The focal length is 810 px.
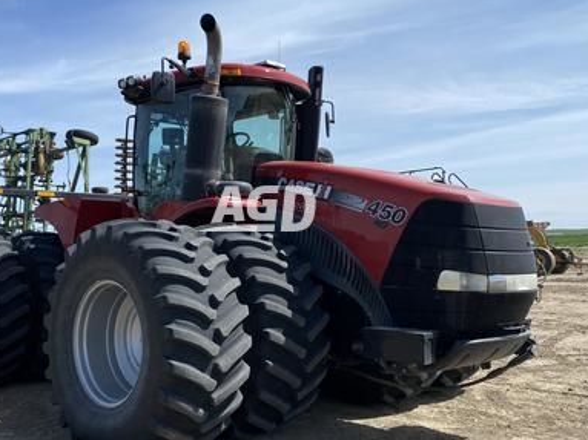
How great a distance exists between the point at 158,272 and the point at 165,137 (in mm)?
2354

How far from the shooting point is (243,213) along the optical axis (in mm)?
5685

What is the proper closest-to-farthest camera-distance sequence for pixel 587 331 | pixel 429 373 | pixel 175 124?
pixel 429 373
pixel 175 124
pixel 587 331

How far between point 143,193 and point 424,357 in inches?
127

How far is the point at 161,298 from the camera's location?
14.8 ft

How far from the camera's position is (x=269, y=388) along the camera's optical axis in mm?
4787

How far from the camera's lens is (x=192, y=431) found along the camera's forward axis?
14.8ft

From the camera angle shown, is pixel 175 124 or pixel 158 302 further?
pixel 175 124

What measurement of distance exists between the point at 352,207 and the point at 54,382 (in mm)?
2332

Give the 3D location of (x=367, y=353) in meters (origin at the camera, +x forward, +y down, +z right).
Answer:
(4.98, 0.81, 0.45)

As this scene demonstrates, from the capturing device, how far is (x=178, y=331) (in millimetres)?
4421

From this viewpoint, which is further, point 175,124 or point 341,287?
point 175,124

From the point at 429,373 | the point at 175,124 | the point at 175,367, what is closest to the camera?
the point at 175,367

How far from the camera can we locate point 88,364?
5411 millimetres

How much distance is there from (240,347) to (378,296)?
3.23 feet

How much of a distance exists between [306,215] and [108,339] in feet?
5.22

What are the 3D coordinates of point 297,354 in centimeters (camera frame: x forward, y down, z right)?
(480, 80, 2)

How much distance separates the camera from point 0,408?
646 cm

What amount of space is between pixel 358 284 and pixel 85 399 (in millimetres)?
1915

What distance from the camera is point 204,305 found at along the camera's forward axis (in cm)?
455

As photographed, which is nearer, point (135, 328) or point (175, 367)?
point (175, 367)

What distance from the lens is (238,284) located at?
185 inches

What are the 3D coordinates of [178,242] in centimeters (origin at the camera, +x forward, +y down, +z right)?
(481, 14, -69)
